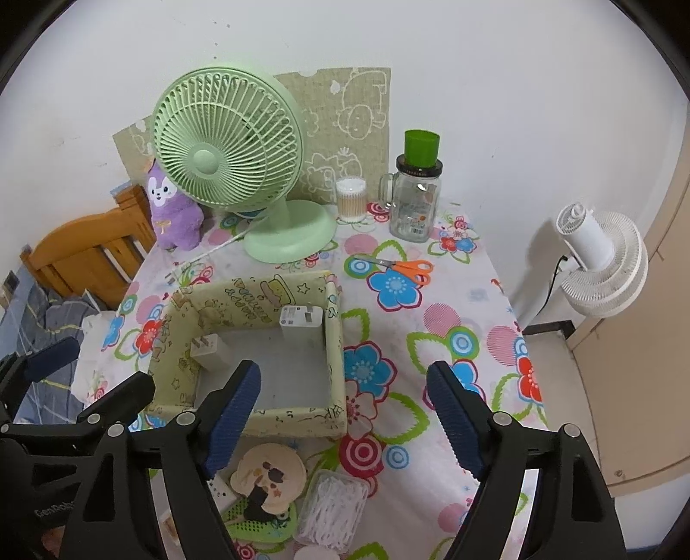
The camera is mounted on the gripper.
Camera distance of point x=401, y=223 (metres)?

Around 0.420 metres

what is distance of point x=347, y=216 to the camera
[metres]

Around 0.481 metres

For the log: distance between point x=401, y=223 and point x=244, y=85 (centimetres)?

Around 31.5 centimetres

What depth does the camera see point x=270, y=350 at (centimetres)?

Around 32.3 centimetres

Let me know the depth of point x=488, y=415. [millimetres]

Around 75 millimetres

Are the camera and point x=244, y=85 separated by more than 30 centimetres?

No

